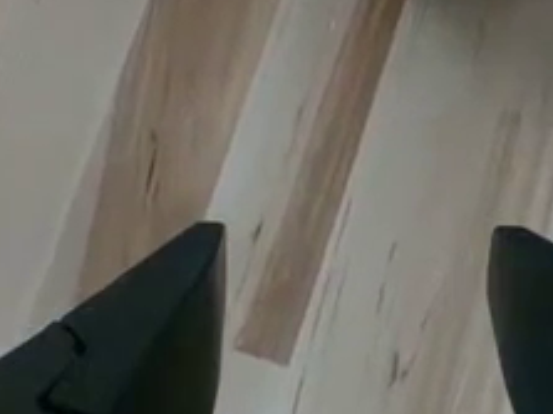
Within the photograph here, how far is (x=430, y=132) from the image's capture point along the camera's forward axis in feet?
0.96

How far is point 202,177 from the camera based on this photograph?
0.28 m

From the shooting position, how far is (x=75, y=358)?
0.07 meters

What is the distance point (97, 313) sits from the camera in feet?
0.26

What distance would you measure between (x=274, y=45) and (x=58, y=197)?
9.1 cm

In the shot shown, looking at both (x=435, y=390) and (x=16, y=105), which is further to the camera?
(x=435, y=390)

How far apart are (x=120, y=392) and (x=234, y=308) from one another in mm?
220

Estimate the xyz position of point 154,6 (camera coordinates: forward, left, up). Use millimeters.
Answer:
(278, 42, 71)

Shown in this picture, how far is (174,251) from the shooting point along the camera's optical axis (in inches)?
3.80

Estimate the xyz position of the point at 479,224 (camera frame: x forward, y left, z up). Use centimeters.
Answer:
(29.7, -7.5, -0.6)

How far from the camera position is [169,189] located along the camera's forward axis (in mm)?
280

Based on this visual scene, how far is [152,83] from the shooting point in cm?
27.8

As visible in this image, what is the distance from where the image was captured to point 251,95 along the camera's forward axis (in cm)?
28.3

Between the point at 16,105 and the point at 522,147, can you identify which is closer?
the point at 16,105

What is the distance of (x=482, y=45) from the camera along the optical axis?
296mm

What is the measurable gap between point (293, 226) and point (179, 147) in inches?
1.92

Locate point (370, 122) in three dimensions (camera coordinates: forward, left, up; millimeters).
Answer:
(290, -34, 31)

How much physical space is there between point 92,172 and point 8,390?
0.709ft

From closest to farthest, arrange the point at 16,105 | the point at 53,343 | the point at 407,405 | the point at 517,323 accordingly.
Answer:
the point at 53,343 → the point at 517,323 → the point at 16,105 → the point at 407,405

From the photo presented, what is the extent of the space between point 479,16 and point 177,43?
11.4 cm

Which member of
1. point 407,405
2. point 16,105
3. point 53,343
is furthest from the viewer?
point 407,405

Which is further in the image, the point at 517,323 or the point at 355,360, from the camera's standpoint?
the point at 355,360

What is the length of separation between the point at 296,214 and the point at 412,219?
1.69 inches
